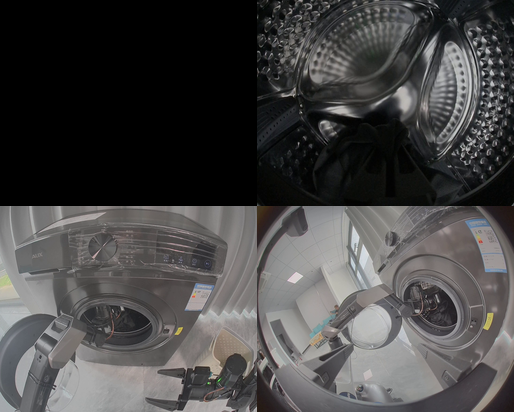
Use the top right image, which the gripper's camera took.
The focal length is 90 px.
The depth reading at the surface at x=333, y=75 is 6.7 inches.
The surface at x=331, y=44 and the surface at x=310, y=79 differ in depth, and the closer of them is the surface at x=331, y=44.
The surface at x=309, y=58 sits 6.2 inches from the camera.
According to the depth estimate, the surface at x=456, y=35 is 5.4 inches from the camera.
